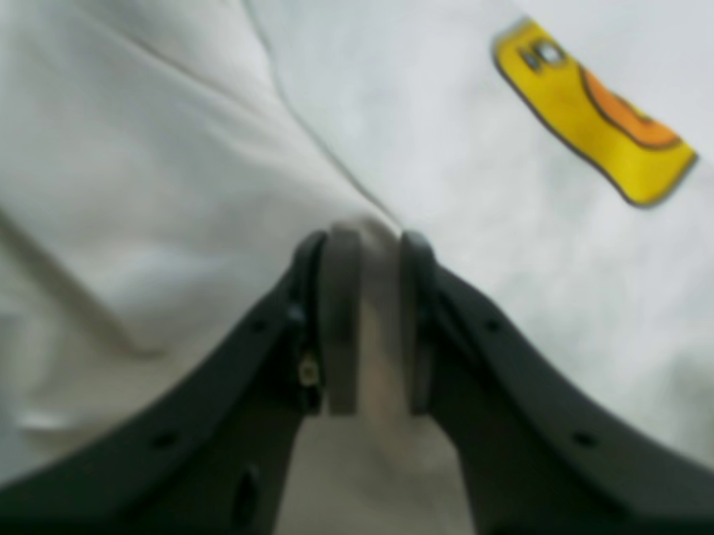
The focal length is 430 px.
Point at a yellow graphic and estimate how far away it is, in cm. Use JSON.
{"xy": [634, 148], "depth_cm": 14.9}
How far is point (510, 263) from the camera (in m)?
0.135
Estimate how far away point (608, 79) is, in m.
0.151
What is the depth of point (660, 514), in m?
0.046
